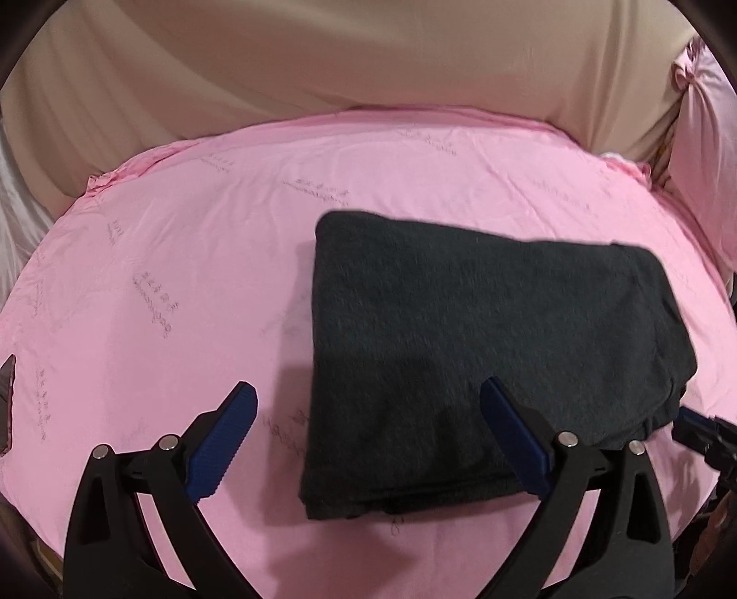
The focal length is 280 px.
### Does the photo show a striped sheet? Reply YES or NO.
NO.

### Where in the image can you see the beige curtain? If something is missing from the image, reply can't see it.
(369,60)

